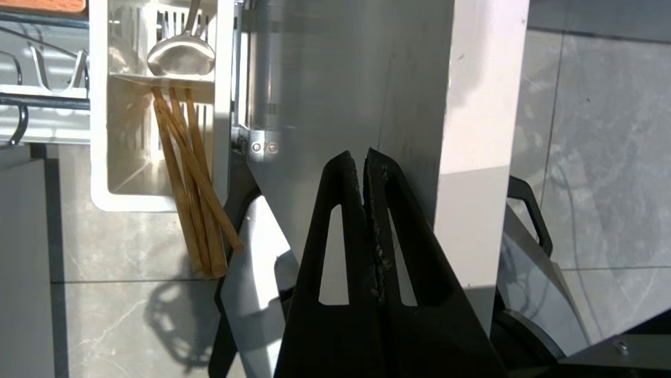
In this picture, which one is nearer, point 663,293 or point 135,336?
point 135,336

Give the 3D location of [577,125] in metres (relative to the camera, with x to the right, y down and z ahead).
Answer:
(0.572, -0.151, 1.074)

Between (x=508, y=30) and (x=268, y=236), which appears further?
(x=268, y=236)

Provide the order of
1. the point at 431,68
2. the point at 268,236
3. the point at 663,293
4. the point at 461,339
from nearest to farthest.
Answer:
the point at 461,339 < the point at 431,68 < the point at 268,236 < the point at 663,293

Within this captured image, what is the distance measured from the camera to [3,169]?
0.573 m

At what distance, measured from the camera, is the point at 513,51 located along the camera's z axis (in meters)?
0.107

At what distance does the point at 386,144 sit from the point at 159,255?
811mm

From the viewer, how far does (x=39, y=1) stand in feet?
0.870

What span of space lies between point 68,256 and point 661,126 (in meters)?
1.394

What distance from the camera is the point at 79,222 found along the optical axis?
78.2cm

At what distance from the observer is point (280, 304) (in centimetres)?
65.3

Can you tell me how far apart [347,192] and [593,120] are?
1.152 m

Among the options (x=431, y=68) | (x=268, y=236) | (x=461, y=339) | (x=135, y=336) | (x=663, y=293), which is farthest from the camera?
(x=663, y=293)

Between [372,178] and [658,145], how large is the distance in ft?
4.372

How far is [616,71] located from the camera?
3.484 feet

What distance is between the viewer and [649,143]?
1159mm

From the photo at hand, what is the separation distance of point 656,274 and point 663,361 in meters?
1.175

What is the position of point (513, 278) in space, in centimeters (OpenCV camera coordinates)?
(29.6, 15.0, 75.8)

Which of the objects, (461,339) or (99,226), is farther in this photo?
(99,226)

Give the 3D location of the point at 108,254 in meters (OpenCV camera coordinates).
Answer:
(-0.427, 0.122, 0.815)

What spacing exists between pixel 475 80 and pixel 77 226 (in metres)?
0.848

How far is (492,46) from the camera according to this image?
0.105 meters

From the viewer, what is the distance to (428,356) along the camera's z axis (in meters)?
0.078
